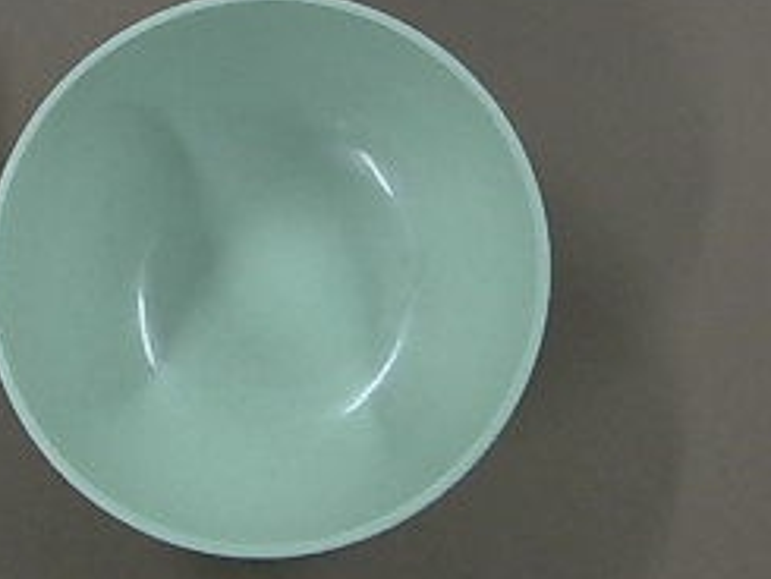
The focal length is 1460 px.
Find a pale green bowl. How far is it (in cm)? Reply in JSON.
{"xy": [269, 253], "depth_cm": 39.2}
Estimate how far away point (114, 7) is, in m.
0.415
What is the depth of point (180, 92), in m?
0.375
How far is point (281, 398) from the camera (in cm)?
38.5
